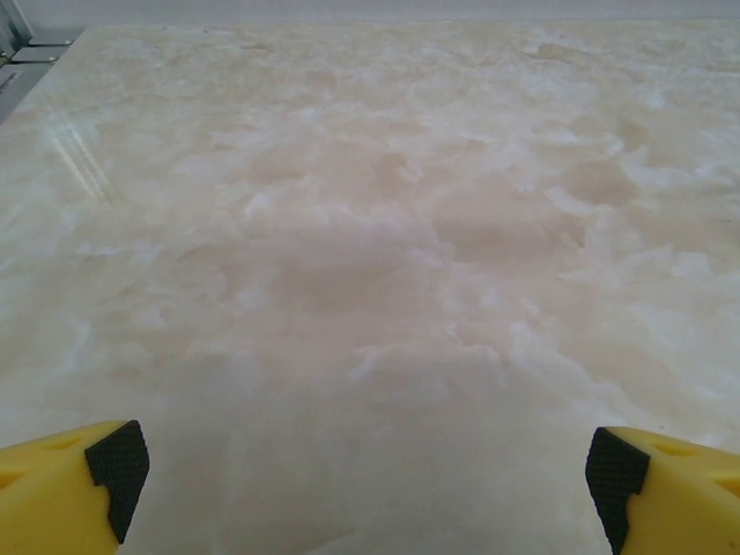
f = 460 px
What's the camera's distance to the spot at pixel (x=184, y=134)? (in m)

about 0.274 metres

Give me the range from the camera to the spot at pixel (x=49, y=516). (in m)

about 0.067 metres

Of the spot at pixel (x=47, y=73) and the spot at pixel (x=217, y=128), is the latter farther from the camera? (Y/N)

N

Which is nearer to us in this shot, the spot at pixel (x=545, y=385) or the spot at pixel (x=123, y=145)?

the spot at pixel (x=545, y=385)

